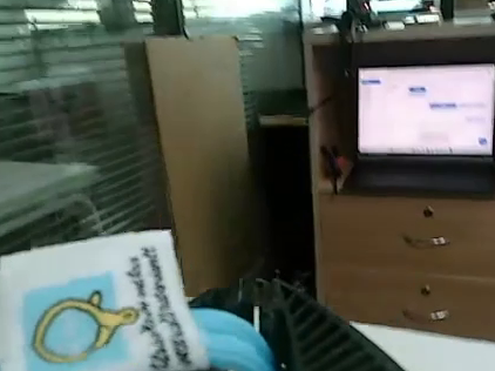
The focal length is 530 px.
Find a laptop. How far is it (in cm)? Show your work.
Position in the image: (424, 117)
Opposite edges: (358, 130), (493, 130)
Apparent size = 493 - 358 = 135 px
True size: about 34.2 cm
Distance from the camera = focal length * true size / apparent size = 530 * 34.2 / 135 = 134.3 cm
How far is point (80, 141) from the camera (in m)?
1.034
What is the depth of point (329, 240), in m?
1.316
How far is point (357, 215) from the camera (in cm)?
127.8
